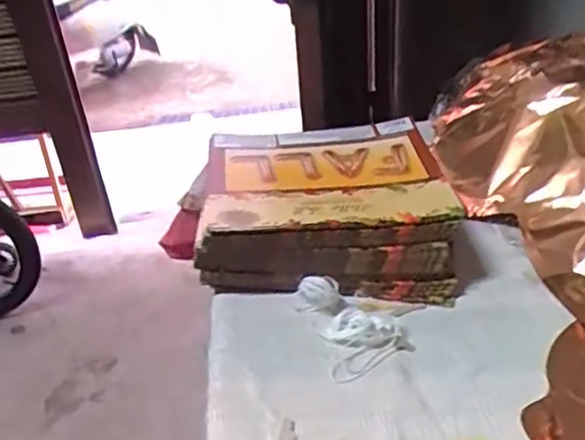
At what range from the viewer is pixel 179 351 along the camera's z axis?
1.47m

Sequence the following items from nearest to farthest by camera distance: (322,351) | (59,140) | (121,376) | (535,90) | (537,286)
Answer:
1. (322,351)
2. (537,286)
3. (535,90)
4. (121,376)
5. (59,140)

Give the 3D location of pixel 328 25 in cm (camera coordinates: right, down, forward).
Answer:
(5.0, -27.2, 86.2)

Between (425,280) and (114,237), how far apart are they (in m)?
1.67

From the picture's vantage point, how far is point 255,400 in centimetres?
40.5

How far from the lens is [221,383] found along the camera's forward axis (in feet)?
1.36

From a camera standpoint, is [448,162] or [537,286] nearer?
[537,286]

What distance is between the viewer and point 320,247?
18.40 inches

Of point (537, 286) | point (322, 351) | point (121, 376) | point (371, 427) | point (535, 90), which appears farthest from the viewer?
point (121, 376)

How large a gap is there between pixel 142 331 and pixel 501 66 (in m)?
1.19

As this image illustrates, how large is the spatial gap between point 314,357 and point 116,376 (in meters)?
1.19

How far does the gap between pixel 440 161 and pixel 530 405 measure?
284mm

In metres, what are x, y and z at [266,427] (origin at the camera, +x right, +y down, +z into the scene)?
(-0.016, 0.130, 0.388)

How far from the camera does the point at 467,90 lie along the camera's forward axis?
630 mm

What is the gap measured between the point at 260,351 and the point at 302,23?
51.0cm

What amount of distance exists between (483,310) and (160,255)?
139.8 cm

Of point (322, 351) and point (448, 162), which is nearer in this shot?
point (322, 351)

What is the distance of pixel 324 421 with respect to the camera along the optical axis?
1.297 feet

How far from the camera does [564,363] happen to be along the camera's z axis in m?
0.42

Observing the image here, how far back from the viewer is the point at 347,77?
1.06 m

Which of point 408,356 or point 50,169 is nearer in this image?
point 408,356

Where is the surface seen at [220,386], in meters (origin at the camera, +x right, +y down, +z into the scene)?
(-0.048, 0.111, 0.412)

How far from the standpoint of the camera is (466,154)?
1.987 feet
